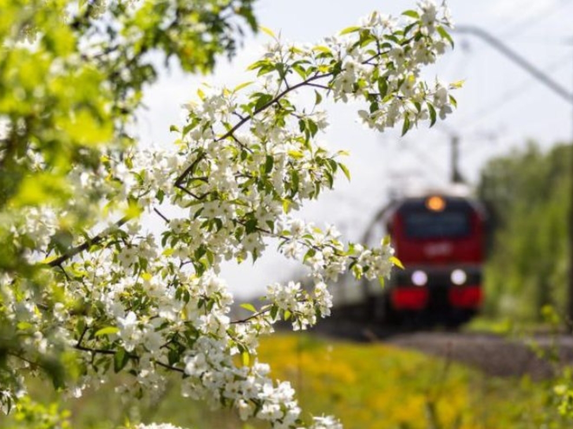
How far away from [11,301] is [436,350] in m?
14.9

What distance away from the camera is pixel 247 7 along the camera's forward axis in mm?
3257

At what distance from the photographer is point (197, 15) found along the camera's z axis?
10.6 feet

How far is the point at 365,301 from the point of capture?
31089 mm

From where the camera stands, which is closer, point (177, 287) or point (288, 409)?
point (288, 409)

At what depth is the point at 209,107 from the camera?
410 cm

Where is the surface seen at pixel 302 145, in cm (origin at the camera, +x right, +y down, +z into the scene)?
(5, -24, 421)

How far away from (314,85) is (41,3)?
1.08m

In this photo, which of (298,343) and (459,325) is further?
(459,325)

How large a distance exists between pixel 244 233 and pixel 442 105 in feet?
2.62

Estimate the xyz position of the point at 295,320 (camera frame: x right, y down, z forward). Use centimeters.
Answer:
(3, 39, 449)

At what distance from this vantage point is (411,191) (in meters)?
27.1

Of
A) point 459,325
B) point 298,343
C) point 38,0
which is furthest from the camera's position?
point 459,325

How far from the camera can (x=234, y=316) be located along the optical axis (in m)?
5.35

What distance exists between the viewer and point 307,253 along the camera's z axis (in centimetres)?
431

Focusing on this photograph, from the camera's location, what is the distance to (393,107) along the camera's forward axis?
13.0 feet

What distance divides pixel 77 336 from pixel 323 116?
110 cm

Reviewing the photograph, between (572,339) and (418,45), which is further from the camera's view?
(572,339)

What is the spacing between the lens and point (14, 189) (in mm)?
2662

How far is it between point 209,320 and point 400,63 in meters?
1.12

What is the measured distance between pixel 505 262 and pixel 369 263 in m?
71.9

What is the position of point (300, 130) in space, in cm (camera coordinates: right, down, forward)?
(5, -29, 417)

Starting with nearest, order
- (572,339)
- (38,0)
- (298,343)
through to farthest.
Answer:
1. (38,0)
2. (298,343)
3. (572,339)
